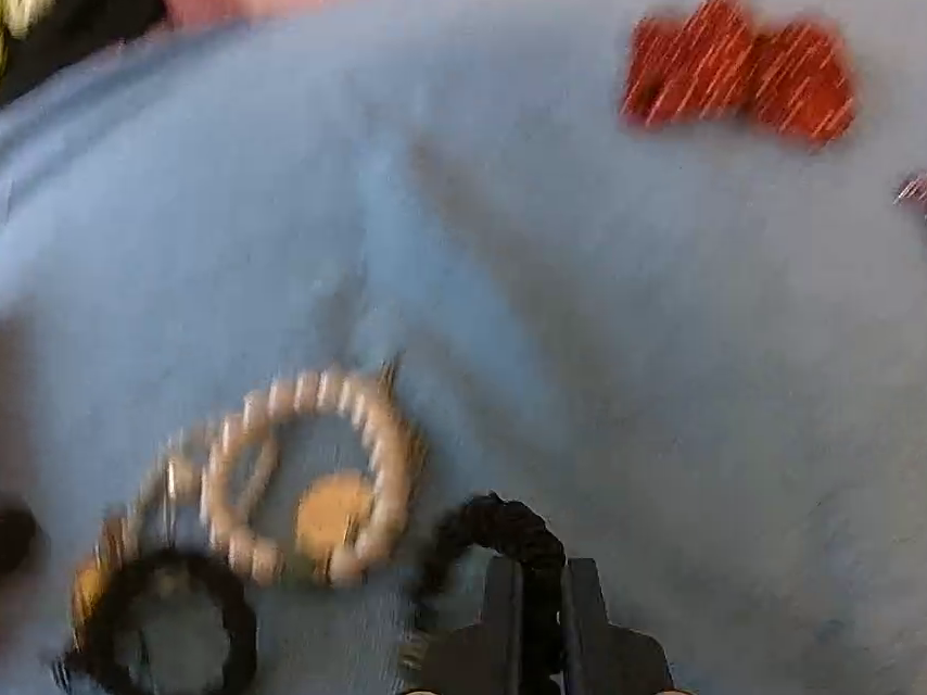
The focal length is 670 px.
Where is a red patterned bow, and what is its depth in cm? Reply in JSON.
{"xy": [714, 63], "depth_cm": 21.0}
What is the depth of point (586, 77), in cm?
27.5
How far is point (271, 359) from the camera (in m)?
0.22
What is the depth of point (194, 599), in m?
0.18
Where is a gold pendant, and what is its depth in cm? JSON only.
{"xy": [334, 505], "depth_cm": 18.3}
